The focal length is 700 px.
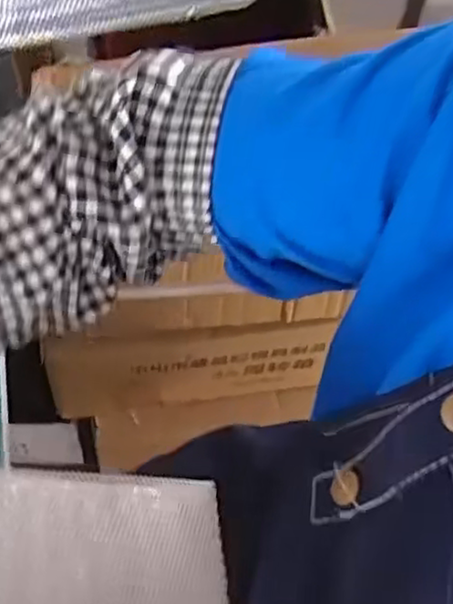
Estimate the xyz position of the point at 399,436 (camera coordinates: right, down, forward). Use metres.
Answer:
(0.066, 0.054, 0.280)

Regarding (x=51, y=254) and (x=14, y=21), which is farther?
(x=14, y=21)

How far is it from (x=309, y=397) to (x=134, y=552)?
0.579 m

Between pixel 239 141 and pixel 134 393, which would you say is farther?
pixel 134 393

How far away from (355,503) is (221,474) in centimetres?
28.9

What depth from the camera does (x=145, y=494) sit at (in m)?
0.535

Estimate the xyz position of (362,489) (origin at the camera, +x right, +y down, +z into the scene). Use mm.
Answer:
(56, 79, 296)

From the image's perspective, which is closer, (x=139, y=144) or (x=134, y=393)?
(x=139, y=144)

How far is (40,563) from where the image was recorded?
1.534ft

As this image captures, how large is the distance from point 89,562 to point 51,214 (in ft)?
0.953

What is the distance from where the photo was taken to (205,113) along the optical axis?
1.030 feet

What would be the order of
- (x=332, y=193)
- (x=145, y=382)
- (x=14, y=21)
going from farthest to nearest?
(x=145, y=382)
(x=14, y=21)
(x=332, y=193)

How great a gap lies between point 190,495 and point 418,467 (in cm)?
31.5

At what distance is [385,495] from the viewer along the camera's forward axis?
282mm

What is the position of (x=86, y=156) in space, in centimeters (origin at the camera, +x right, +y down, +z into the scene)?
(-6.4, -6.5, 31.8)

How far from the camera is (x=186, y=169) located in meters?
0.314

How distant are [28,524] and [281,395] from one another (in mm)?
603

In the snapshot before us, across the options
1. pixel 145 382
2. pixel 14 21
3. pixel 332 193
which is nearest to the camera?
pixel 332 193

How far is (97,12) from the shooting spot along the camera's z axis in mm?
647

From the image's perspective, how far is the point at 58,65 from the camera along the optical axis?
80.3 centimetres

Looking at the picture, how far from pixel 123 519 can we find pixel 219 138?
324 mm

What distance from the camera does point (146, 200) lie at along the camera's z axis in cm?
31.6

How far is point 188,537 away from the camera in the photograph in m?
0.534
